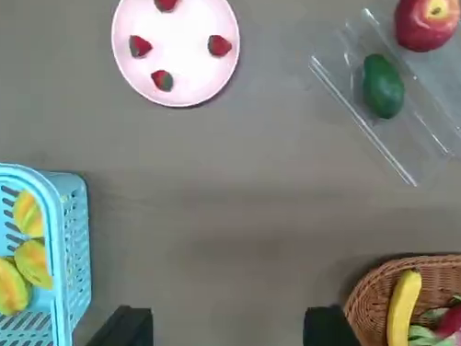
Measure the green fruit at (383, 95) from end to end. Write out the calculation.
True size ≈ 8.8 cm
Endpoints: (383, 57), (383, 118)
Apparent size = 118 − 57 = 61 px
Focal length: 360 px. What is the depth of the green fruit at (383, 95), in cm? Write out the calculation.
Distance = focal length × true size ÷ apparent size = 360 × 8.8 ÷ 61 = 51.9 cm
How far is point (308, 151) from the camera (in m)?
0.622
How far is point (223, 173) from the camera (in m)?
0.626
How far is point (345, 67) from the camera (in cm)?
59.1
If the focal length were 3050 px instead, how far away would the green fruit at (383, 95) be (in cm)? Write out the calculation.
Distance = focal length × true size ÷ apparent size = 3050 × 8.8 ÷ 61 = 440.0 cm
